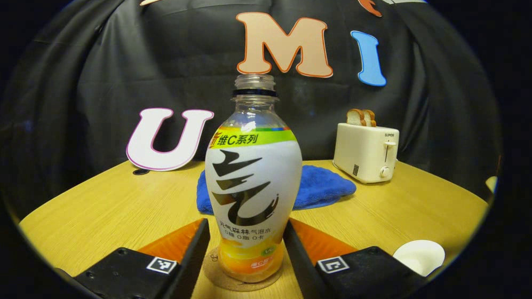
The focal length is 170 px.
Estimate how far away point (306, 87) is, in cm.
57.1
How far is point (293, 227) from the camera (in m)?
0.120
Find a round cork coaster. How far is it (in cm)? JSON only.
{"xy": [211, 266], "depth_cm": 13.5}
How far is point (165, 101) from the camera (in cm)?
56.1
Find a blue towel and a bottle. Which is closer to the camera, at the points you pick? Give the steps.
Blue towel: at (324, 186), depth ~ 28.9 cm
Bottle: at (253, 158), depth ~ 8.7 cm
Compare the depths: 8.7 < 28.9
Closer: bottle
